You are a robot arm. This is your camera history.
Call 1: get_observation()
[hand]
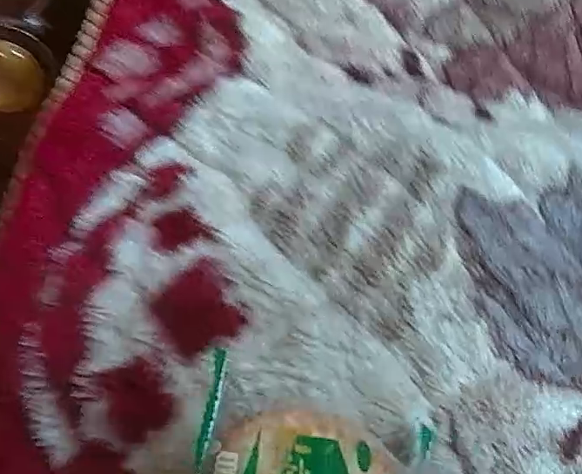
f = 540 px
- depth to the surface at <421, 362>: 16.0 cm.
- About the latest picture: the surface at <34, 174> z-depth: 20.7 cm.
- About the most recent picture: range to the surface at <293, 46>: 26.4 cm.
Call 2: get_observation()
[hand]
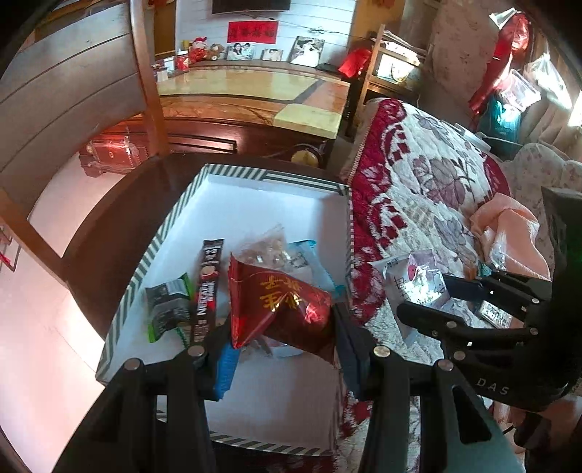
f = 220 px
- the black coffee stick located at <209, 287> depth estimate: 21.0 cm.
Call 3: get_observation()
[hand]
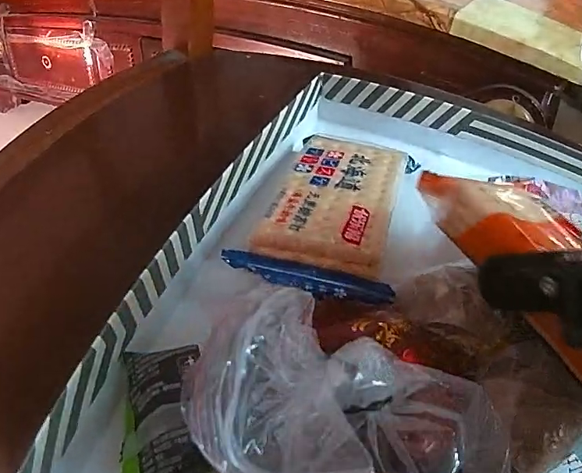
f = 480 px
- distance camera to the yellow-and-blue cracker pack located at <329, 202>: 21.7 cm.
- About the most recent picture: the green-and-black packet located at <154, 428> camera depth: 14.4 cm.
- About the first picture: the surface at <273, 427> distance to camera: 11.4 cm.
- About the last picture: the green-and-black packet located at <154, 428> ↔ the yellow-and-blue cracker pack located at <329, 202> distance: 12.3 cm.
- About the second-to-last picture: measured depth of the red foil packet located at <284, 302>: 10.3 cm.
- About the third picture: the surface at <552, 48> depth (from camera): 45.5 cm.
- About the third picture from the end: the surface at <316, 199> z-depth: 19.1 cm.
